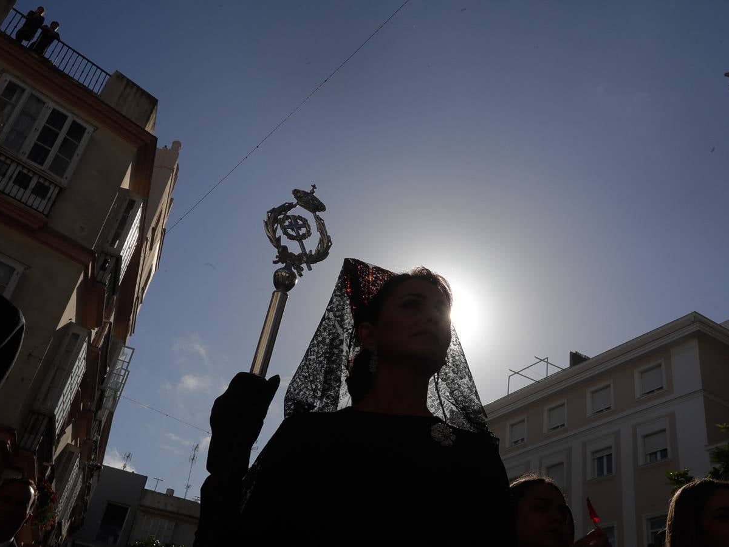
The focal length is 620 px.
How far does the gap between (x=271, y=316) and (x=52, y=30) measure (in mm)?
13790

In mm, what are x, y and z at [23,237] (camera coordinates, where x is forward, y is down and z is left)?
(11834, -667, 6405)

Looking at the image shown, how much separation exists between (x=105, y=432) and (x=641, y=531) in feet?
75.3

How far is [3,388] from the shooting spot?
1081cm

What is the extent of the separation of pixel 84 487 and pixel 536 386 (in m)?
20.2

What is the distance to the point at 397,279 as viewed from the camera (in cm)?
283

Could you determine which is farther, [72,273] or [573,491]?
[573,491]

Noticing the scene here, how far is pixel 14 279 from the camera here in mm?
11411

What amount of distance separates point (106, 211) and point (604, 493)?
1999 cm

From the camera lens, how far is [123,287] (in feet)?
62.3

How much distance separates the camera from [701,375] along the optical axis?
2190cm

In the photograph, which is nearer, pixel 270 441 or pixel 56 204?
pixel 270 441

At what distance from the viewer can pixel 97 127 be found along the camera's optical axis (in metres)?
13.7

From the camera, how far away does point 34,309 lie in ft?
38.0

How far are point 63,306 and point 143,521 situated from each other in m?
36.8

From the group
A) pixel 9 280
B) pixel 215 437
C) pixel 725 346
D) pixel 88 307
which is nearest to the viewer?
pixel 215 437

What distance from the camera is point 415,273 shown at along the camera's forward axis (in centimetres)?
291

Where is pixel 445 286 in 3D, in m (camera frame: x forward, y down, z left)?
(2.93, 0.06, -0.38)

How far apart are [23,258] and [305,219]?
9969mm

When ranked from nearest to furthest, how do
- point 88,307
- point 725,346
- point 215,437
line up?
point 215,437 < point 88,307 < point 725,346

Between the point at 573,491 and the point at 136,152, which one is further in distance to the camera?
the point at 573,491

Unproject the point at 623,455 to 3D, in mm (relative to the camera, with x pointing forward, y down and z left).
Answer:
(23237, 6828, -9726)

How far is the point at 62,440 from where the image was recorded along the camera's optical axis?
52.5 feet
